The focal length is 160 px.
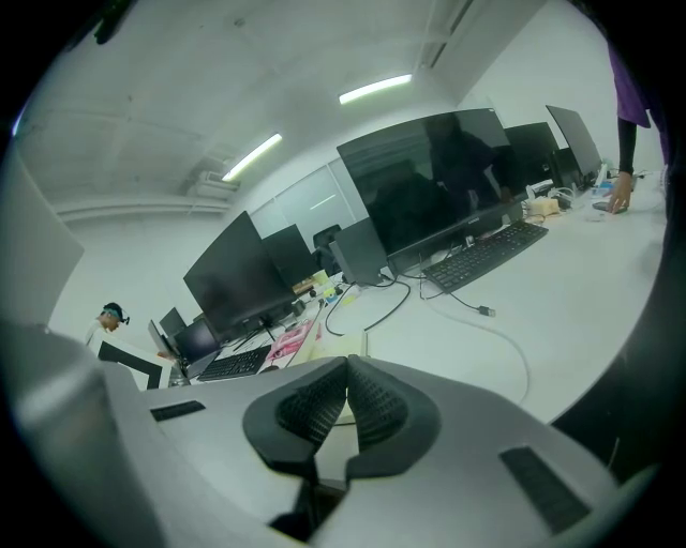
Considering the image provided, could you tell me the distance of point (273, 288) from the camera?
581 mm

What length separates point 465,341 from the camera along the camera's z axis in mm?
219

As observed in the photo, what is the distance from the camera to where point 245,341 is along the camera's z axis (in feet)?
2.367

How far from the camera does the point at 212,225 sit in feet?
10.194

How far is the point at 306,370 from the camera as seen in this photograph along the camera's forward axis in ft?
0.263

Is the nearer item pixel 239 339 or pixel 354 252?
pixel 354 252

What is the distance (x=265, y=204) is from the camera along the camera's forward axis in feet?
10.803

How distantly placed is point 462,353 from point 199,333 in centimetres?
124.9

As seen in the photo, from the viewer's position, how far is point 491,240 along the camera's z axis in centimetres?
41.8

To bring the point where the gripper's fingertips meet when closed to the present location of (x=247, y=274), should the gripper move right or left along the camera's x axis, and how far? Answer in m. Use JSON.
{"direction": "left", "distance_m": 0.378}

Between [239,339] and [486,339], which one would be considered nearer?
[486,339]

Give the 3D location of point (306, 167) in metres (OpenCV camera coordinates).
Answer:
(-0.820, -2.261, 2.998)

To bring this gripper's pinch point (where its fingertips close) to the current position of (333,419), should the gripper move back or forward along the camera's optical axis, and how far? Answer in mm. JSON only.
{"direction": "back", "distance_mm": 23}

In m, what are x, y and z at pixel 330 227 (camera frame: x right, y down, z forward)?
(-0.156, -0.514, 1.702)

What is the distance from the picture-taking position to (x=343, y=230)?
0.616m

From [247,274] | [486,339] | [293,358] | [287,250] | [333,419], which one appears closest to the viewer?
[333,419]

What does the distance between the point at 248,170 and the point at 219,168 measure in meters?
0.670

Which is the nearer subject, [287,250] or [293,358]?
[293,358]

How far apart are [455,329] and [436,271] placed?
21.9cm

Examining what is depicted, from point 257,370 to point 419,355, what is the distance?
448 mm

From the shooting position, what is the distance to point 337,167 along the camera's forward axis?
2.946 m

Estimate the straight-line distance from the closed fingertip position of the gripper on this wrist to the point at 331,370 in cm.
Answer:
2.1

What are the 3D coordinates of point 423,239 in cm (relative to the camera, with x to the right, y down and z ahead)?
(24.1, -11.1, 46.5)

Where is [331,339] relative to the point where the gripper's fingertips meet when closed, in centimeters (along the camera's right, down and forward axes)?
(-3.0, 12.3, 31.8)

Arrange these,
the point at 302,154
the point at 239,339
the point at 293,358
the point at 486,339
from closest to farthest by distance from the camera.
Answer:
the point at 486,339
the point at 293,358
the point at 239,339
the point at 302,154

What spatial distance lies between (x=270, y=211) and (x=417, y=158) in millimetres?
3635

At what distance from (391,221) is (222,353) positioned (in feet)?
3.443
